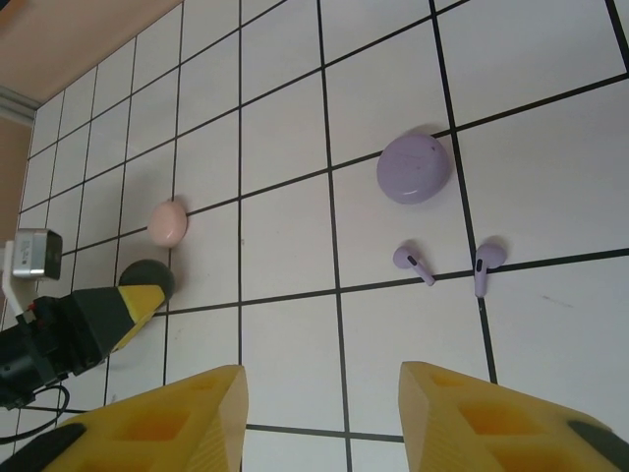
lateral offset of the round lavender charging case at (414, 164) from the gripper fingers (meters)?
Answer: 0.064 meters right
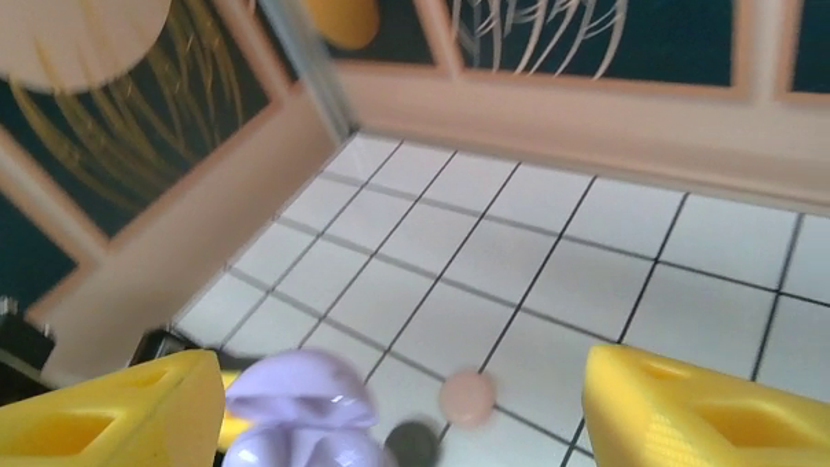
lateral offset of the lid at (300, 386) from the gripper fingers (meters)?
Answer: 0.027 meters left
